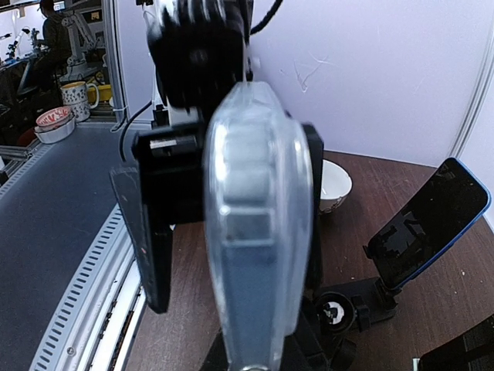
Question: If someone crossed the blue-edged phone over to the gripper's opposite side, would it move left or right as seen by the camera?
Answer: Left

Question: If the camera pans left, will the white bowl at (336, 181) drift toward the middle of the frame?
Answer: No

